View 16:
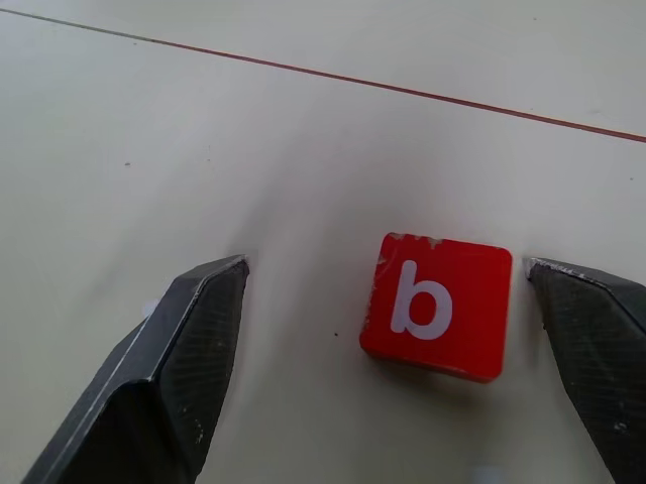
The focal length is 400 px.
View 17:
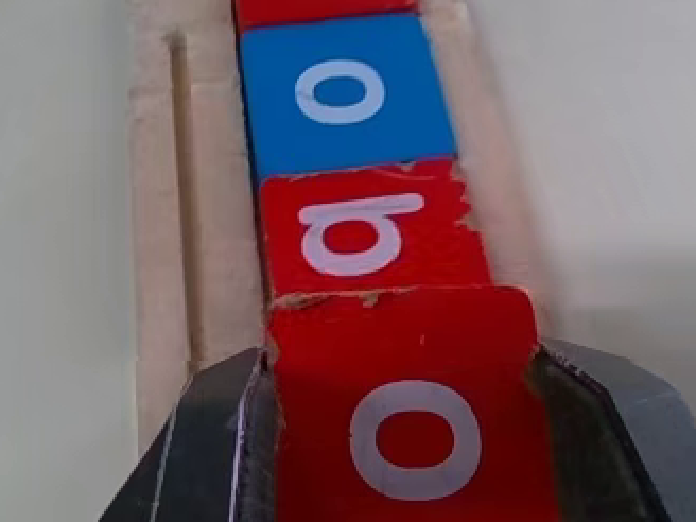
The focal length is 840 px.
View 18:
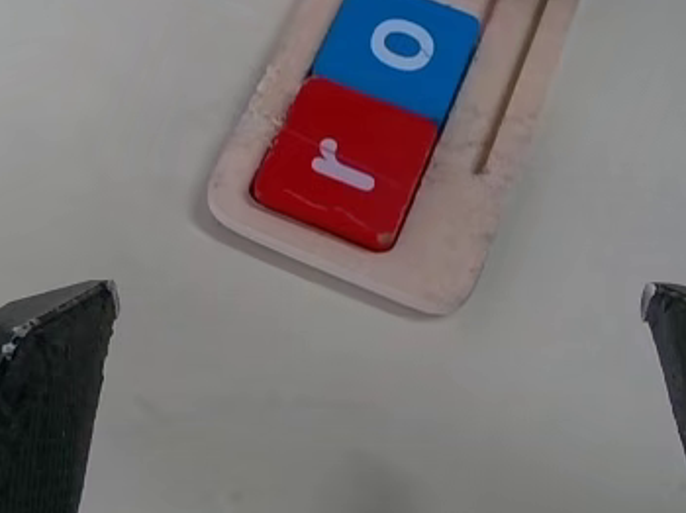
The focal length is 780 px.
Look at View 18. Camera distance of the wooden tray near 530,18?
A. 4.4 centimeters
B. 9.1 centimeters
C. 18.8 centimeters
C
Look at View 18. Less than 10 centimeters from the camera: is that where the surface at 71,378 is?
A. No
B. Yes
B
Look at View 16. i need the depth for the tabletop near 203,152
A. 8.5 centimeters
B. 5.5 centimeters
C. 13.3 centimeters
C
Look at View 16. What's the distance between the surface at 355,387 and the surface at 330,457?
1.5 centimeters.
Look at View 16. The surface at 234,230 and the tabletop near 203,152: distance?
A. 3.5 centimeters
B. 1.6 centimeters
A
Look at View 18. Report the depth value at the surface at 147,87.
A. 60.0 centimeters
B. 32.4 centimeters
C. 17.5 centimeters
C
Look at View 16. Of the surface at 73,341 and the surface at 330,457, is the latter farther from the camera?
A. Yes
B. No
B
